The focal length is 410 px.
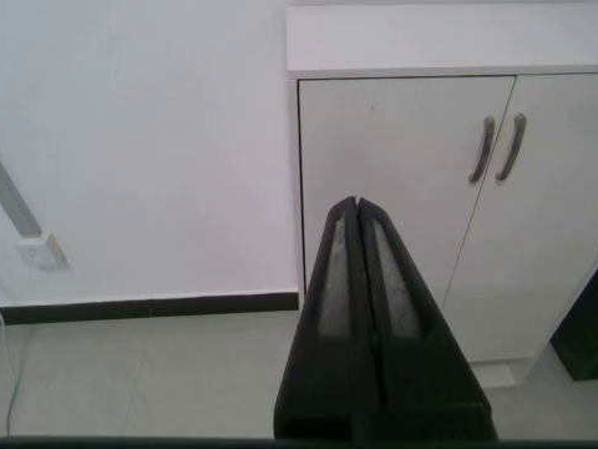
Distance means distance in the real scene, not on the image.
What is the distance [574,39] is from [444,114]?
0.624ft

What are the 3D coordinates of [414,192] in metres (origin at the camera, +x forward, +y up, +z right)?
(0.482, 0.038, 0.138)

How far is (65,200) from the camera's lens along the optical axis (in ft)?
2.577

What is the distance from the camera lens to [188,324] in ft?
3.287

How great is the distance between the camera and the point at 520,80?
39.7 centimetres

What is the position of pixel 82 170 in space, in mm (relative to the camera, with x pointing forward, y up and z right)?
(743, 96, -381)

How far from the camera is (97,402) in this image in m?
0.877

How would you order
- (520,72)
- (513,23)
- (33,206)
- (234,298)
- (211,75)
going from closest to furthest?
(520,72), (513,23), (211,75), (33,206), (234,298)

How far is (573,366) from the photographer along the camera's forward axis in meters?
0.842

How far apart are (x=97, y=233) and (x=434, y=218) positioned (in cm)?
66.3

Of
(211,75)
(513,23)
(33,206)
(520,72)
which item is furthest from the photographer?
(33,206)

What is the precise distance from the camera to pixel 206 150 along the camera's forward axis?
0.724 meters

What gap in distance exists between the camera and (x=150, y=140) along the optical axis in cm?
70.9

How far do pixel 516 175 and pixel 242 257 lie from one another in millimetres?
592

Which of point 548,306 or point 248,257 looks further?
point 248,257

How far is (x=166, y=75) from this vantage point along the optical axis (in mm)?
639

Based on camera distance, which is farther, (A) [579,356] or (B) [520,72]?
(A) [579,356]

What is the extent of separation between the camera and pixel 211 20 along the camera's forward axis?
0.591m

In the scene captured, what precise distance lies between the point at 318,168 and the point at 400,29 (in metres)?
0.190

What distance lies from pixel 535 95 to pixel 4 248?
3.206 ft

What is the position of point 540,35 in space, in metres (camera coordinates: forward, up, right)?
(0.452, 0.217, 0.277)

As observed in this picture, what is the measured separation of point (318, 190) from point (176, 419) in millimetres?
636

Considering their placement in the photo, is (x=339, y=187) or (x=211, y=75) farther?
(x=211, y=75)
